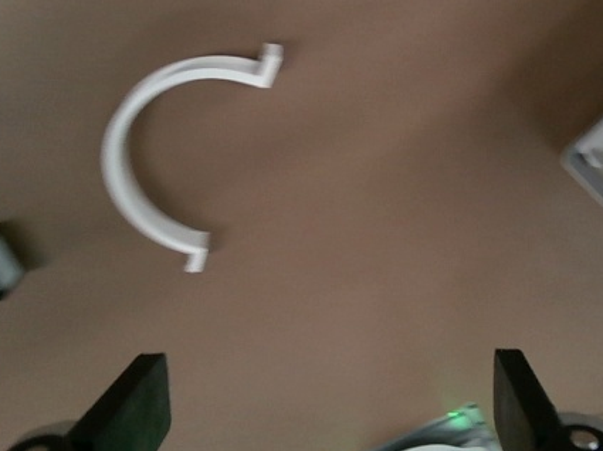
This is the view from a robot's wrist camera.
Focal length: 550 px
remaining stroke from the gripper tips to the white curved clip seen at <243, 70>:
0.233 m
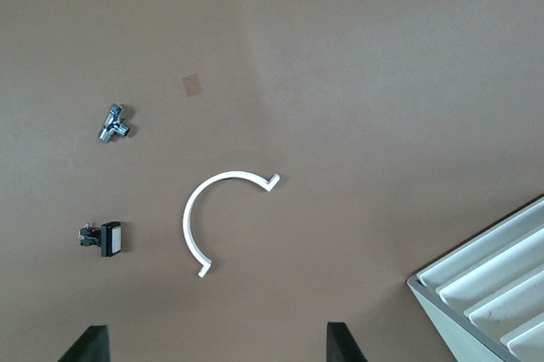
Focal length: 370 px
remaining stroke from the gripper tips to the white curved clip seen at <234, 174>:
0.413 m
